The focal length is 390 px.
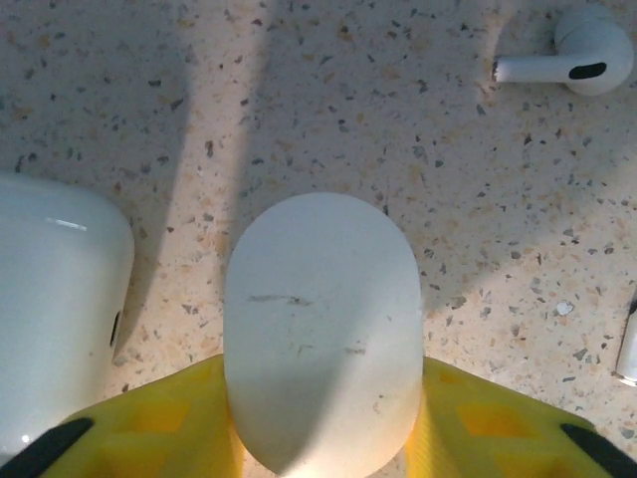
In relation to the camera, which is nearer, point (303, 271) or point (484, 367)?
point (303, 271)

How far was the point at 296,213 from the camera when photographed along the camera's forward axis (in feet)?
0.25

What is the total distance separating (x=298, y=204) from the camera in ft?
0.26

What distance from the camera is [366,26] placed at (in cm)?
10.3

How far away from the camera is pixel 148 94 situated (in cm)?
9.9

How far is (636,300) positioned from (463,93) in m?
0.07

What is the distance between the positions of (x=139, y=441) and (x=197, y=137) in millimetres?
71

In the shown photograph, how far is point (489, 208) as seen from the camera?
0.10 metres

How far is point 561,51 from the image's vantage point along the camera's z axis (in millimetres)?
100

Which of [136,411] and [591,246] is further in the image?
[591,246]

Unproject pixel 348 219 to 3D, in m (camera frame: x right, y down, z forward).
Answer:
(0.006, -0.004, 0.075)

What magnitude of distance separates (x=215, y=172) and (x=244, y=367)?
52 mm

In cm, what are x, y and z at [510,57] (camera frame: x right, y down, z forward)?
(5.0, -4.7, 10.1)

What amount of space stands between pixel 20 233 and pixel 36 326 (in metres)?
0.02

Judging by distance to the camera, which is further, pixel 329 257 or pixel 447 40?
pixel 447 40

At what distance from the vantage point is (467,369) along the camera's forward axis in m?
0.10

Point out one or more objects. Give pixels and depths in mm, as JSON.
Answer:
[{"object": "rounded white charging case", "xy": [320, 319], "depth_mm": 70}]

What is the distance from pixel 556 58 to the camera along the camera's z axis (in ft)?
0.31
